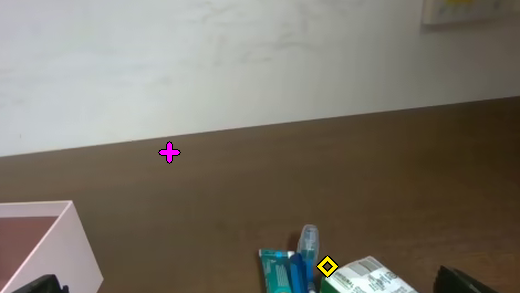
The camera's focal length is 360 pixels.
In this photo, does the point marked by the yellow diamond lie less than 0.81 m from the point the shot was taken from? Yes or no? Yes
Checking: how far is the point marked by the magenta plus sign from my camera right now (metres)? 0.570 m
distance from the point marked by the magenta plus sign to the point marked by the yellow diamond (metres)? 0.335 m
